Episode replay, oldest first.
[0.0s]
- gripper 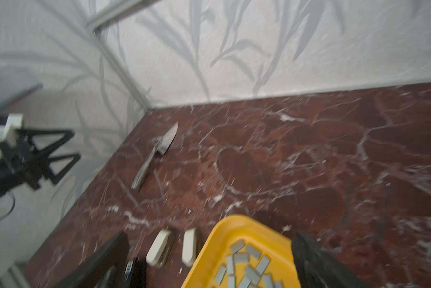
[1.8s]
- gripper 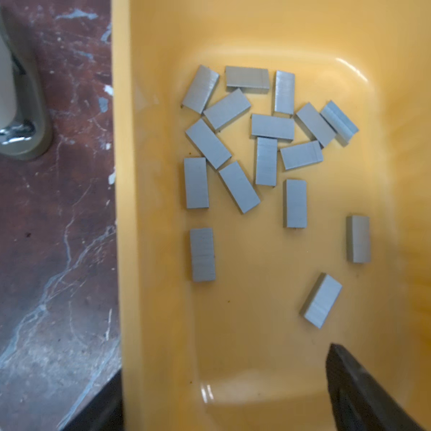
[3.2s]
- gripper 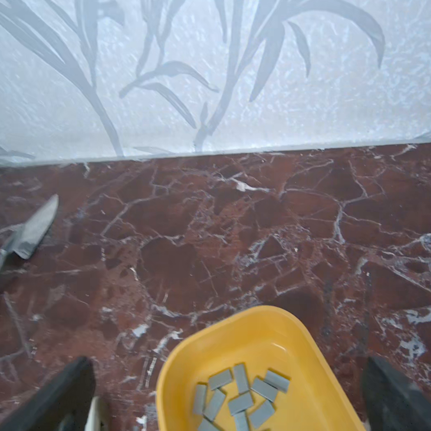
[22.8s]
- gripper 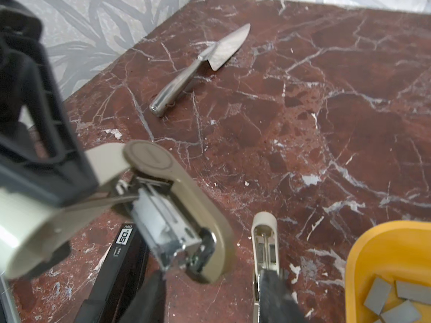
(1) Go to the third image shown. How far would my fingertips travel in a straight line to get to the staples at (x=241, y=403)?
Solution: About 25.9 centimetres
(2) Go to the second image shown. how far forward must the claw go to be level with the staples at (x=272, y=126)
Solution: About 9.2 centimetres
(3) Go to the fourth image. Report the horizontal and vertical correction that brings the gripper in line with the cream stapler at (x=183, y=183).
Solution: Left by 1.1 centimetres, then up by 1.7 centimetres
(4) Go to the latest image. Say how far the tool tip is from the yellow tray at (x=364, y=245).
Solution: About 15.9 centimetres
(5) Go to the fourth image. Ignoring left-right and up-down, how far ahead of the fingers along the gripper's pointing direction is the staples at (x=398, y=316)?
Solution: About 6.0 centimetres
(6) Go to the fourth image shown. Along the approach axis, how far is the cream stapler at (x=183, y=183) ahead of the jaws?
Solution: About 3.4 centimetres
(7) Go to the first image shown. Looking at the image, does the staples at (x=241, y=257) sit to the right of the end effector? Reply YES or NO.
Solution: YES
